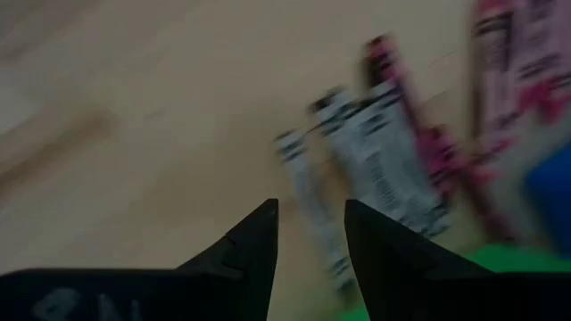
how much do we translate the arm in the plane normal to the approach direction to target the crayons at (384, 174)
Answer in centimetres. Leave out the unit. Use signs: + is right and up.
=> [+3.6, +0.4]
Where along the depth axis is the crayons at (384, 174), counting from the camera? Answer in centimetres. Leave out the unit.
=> 13.7
